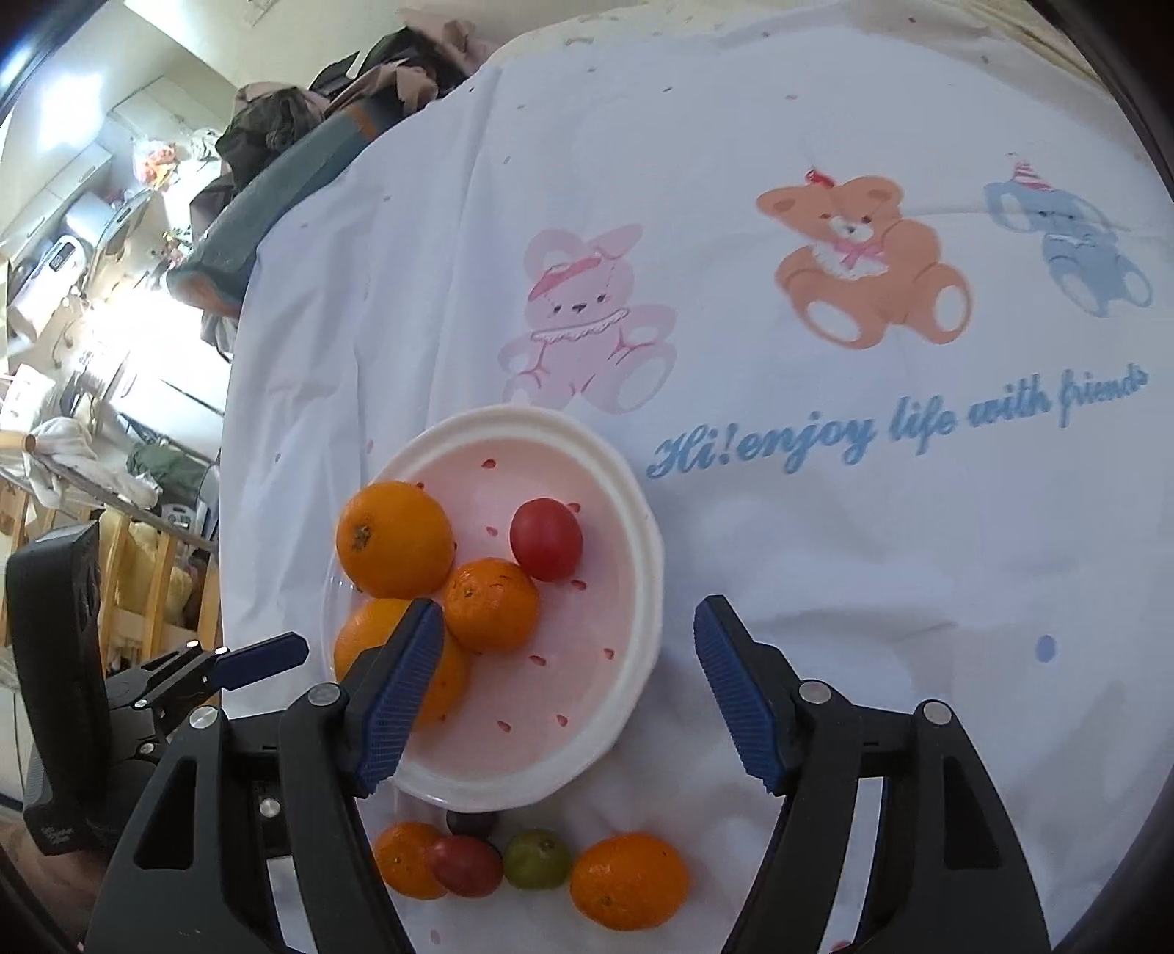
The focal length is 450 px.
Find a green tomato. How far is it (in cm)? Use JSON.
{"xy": [540, 859], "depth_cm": 13.6}
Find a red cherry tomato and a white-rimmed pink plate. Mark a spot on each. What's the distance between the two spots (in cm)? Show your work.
Red cherry tomato: at (544, 531), depth ≈ 19.4 cm
White-rimmed pink plate: at (540, 710), depth ≈ 18.4 cm
Offset across the image ≈ 8.0 cm
Depth offset = 19.4 - 18.4 = 1.0 cm
Straight-line distance = sqrt(offset across the image^2 + depth offset^2) = sqrt(8.0^2 + 1.0^2) = 8.1 cm
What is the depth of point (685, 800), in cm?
13.7
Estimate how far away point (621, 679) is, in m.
0.16
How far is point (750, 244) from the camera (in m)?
0.21
